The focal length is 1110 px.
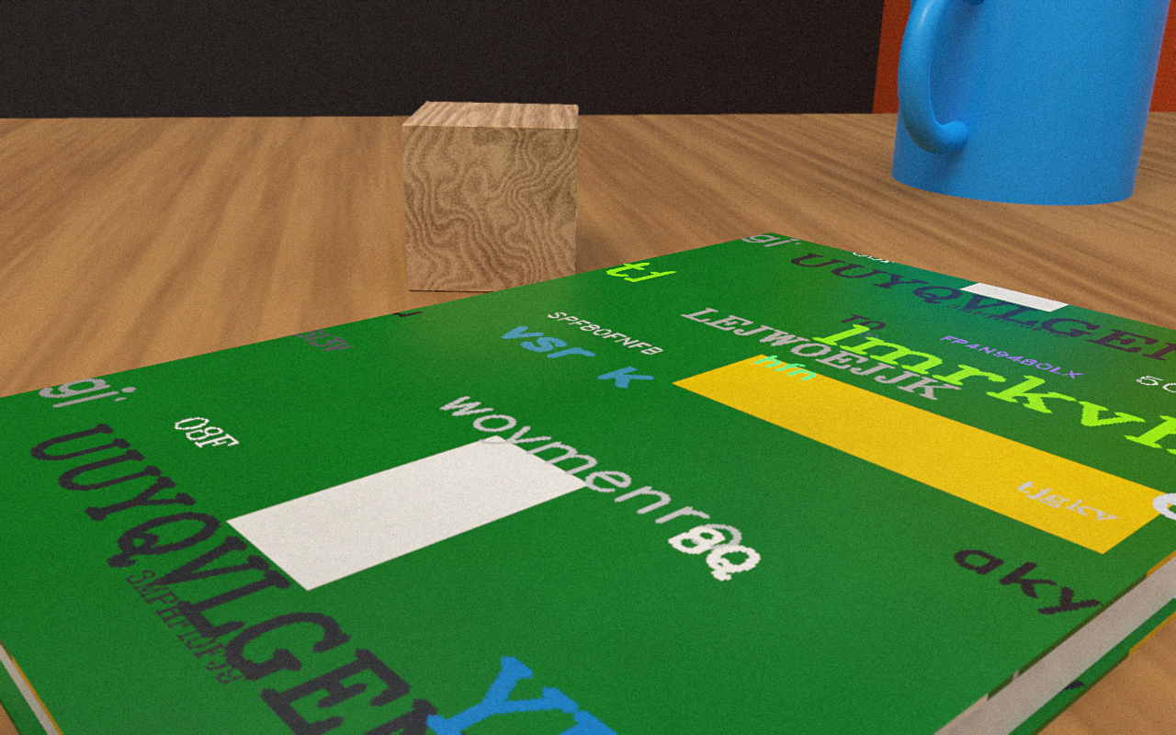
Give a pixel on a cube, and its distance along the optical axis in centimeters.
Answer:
[489, 195], 26.1 centimeters

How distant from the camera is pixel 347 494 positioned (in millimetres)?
142

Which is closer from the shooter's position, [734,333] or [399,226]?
[734,333]

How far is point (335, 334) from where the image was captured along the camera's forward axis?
0.202 meters

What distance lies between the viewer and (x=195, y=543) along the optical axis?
5.11 inches

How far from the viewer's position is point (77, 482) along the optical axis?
14.4 centimetres

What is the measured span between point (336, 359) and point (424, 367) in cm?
1.6

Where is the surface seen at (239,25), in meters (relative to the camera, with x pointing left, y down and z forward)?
(0.821, -0.805, 2.605)

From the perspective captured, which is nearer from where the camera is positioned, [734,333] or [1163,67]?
[734,333]

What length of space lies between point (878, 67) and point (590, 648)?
3.779m

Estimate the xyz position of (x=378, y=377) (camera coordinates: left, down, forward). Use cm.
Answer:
(3.4, 0.2, 18.2)

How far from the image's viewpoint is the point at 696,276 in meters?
0.244

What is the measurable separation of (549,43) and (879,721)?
305.9 cm

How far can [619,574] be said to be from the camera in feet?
0.411

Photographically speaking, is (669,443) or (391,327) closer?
(669,443)

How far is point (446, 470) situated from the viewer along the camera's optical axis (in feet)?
0.490

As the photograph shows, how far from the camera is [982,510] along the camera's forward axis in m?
0.142

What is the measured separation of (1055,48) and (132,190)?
0.312 meters
